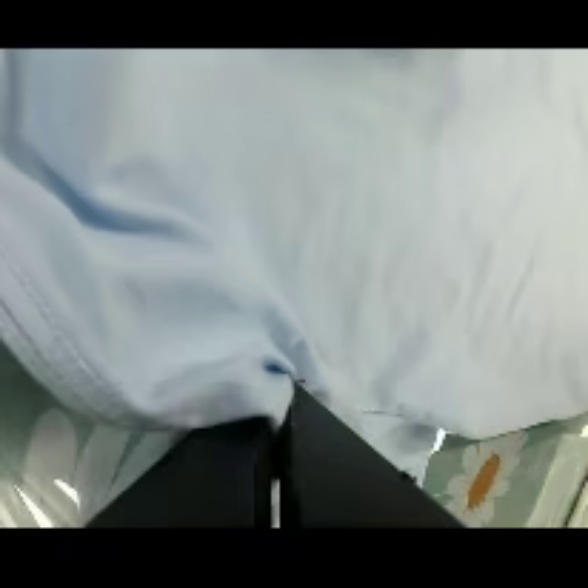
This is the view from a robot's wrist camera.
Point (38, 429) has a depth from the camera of 16 cm.
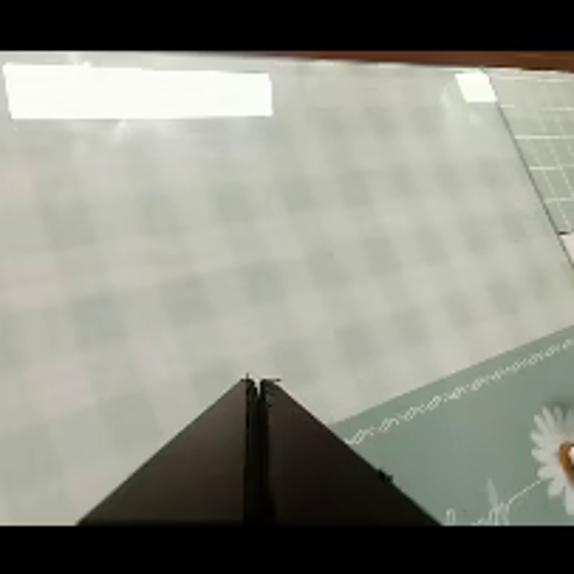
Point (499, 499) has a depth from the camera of 64 cm.
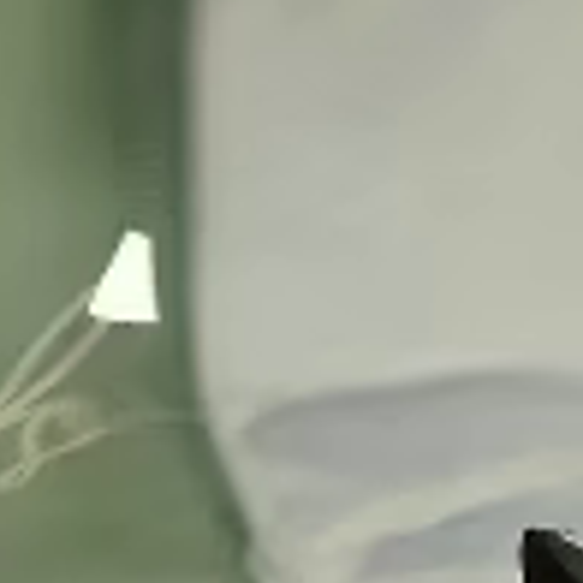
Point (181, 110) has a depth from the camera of 20 cm.
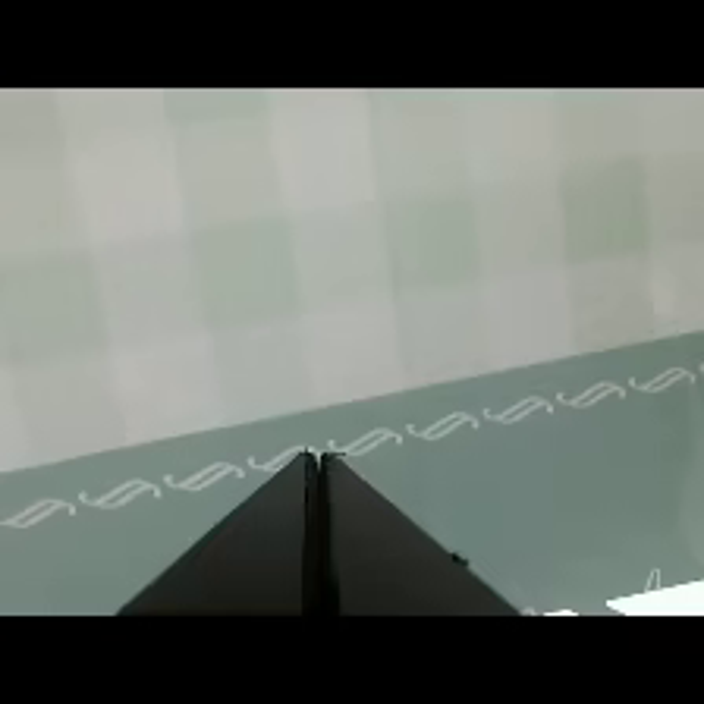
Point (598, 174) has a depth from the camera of 32 cm.
